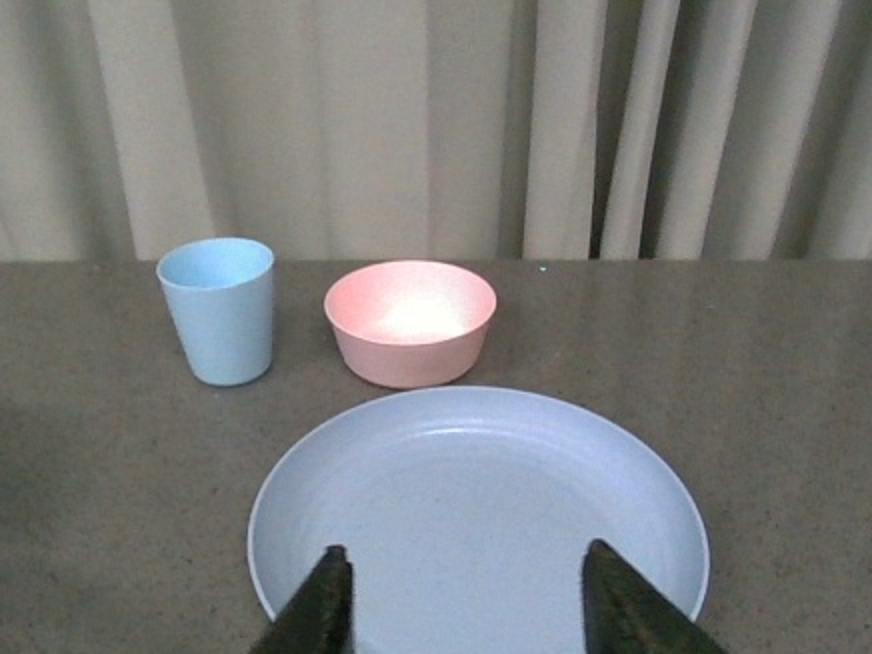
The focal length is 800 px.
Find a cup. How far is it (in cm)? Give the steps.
Location: (215, 335)
Endpoints: (215, 239), (215, 385)
Span in pixels = 385 - 239 = 146 px
Real span ≈ 10.2 cm
Distance from the camera = focal length · real span / span in pixels = 800 · 10.2 / 146 = 55.9 cm
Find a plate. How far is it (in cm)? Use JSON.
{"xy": [465, 497], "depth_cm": 44.2}
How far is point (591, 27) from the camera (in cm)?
58.2
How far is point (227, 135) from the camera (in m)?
0.67
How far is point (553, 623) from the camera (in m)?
0.37
